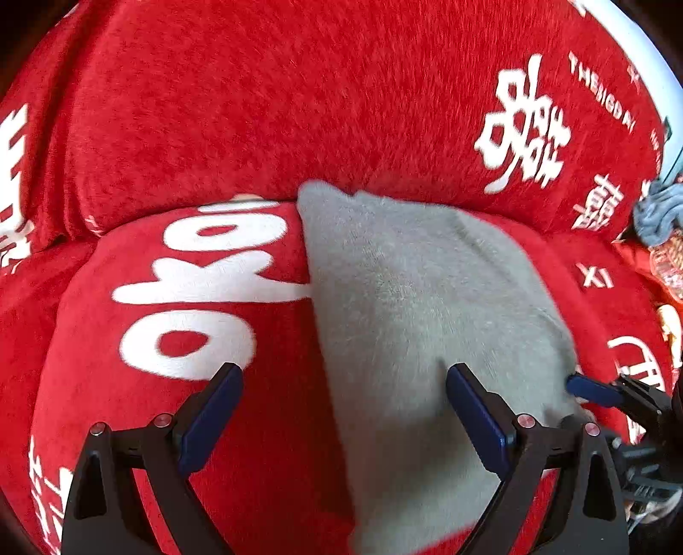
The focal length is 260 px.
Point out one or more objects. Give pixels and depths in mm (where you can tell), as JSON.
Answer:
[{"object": "blue-grey garment", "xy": [658, 214]}, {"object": "grey fleecy cloth", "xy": [427, 308]}, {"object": "red seat cushion", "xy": [277, 434], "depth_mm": 141}]

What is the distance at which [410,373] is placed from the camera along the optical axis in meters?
0.123

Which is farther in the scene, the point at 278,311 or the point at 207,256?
the point at 207,256

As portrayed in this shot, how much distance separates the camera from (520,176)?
0.265 metres

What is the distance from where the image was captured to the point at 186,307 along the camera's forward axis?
191mm

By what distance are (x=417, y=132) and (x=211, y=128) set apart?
0.196m

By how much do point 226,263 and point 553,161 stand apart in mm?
437

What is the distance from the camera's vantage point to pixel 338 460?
13.6 centimetres

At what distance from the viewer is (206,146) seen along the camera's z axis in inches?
7.71

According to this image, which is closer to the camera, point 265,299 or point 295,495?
point 295,495

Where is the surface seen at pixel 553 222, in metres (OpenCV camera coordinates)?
(0.396, -0.130, 0.366)

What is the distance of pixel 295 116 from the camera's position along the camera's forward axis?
0.193m

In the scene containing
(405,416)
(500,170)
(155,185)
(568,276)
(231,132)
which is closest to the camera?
(405,416)

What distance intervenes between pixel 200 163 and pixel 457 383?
0.275m

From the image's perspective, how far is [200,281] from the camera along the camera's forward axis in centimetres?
20.9

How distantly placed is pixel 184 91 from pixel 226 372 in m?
0.234

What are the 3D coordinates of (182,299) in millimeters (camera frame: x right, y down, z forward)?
(-138, 8, 195)

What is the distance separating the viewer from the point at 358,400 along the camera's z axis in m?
0.127
